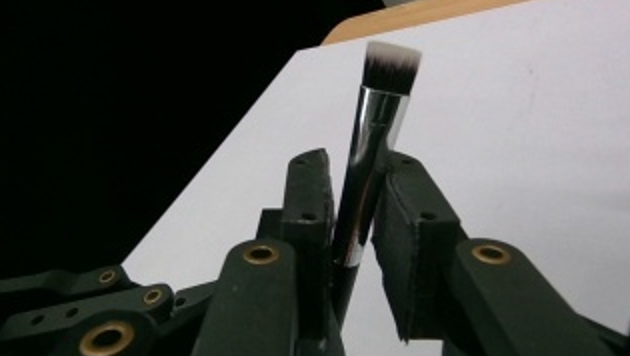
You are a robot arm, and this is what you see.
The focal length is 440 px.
<question>Camera distance of the makeup brush at column 371, row 147?
(A) 35 centimeters
(B) 9 centimeters
(C) 18 centimeters</question>
<answer>(B)</answer>
<question>How far is point column 23, row 231 from me, looking through this camera?
(A) 107 centimeters
(B) 70 centimeters
(C) 164 centimeters</question>
<answer>(A)</answer>
<question>Camera distance of point column 537, row 49?
(A) 52 centimeters
(B) 33 centimeters</question>
<answer>(B)</answer>
<question>Along the optical axis, what's the offset from point column 27, row 335 to point column 353, row 315?
(A) 53 centimeters
(B) 15 centimeters
(C) 8 centimeters
(D) 28 centimeters</question>
<answer>(B)</answer>
<question>camera to point column 621, row 189 longer than camera to point column 305, row 119?
(A) Yes
(B) No</question>
<answer>(B)</answer>
<question>need distance the makeup brush at column 371, row 147 to point column 27, row 335
(A) 7 centimeters
(B) 11 centimeters
(C) 15 centimeters
(D) 22 centimeters</question>
<answer>(B)</answer>
